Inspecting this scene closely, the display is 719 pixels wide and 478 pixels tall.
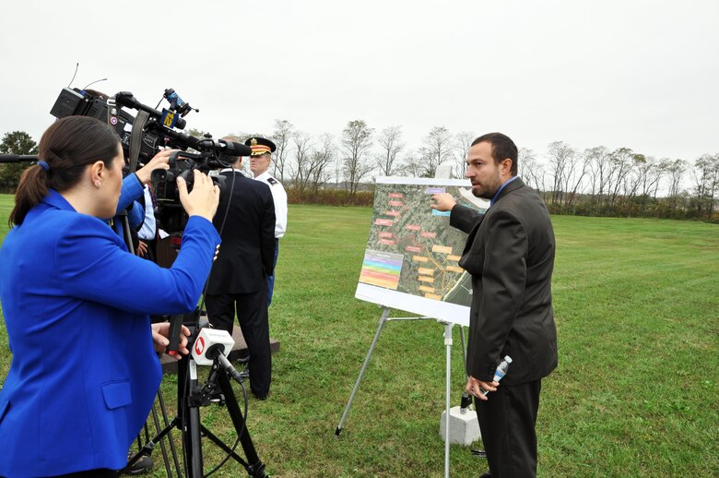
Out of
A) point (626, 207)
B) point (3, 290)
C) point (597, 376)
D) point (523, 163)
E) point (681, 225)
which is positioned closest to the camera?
point (3, 290)

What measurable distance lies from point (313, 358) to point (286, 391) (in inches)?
42.4

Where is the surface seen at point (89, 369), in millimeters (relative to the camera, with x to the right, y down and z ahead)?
(-848, 410, 1506)

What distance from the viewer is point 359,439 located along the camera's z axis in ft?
13.1

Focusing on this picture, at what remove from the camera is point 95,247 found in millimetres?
1440

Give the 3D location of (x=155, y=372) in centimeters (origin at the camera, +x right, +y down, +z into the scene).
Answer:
(-77, 50, 180)

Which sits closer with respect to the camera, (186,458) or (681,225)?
(186,458)

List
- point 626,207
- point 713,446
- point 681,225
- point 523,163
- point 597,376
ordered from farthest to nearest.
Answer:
1. point 523,163
2. point 626,207
3. point 681,225
4. point 597,376
5. point 713,446

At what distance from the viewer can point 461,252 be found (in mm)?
3793

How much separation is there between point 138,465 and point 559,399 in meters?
4.06

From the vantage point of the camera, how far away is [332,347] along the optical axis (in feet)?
21.0

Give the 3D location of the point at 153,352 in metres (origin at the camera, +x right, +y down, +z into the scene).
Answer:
(-0.77, 0.42, 1.79)

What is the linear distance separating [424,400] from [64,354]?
3949mm

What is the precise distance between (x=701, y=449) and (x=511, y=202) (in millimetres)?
3283

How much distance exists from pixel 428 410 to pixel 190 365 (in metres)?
2.94

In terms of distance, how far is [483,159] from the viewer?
2867 millimetres

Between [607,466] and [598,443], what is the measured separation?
40 centimetres

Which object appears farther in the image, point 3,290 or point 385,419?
point 385,419

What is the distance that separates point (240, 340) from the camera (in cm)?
580

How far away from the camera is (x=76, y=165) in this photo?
1532 millimetres

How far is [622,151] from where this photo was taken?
66.5m

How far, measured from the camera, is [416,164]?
71.4m

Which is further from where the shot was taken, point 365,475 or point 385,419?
point 385,419
